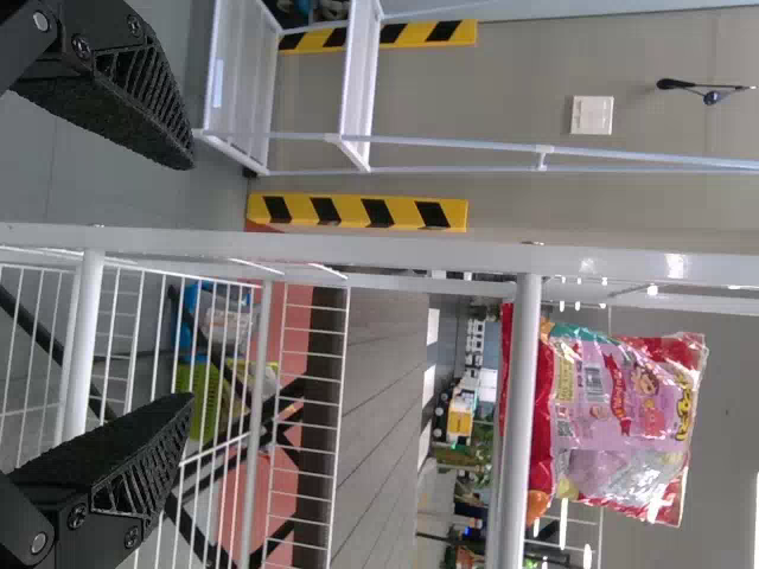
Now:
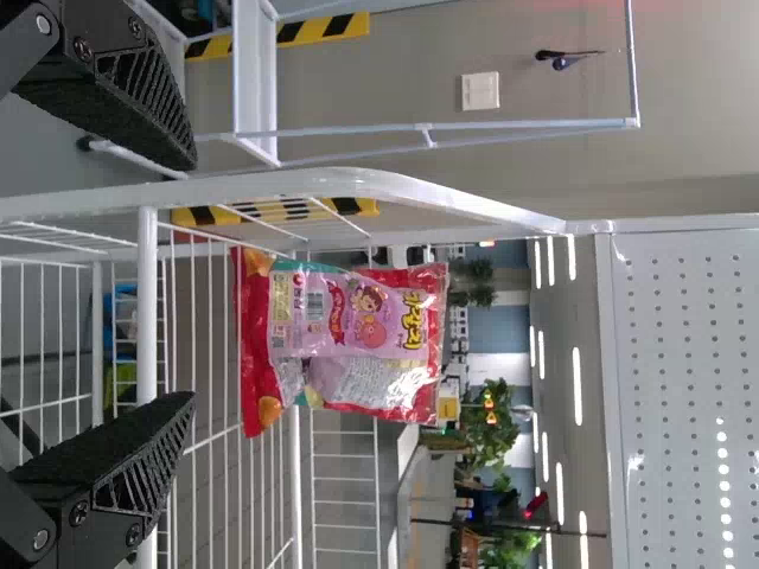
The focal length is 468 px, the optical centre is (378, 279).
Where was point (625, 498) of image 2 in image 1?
out of view
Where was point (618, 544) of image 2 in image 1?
out of view
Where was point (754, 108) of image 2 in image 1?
out of view
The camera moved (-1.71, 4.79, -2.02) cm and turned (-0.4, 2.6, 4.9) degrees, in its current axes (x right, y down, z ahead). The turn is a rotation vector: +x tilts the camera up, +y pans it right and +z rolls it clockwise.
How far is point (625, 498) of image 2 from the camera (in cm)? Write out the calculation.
In image 1: out of view, so can't triangulate
Depth ≈ 47.0 cm
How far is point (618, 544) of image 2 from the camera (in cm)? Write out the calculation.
In image 1: out of view, so can't triangulate
Depth ≈ 46.9 cm
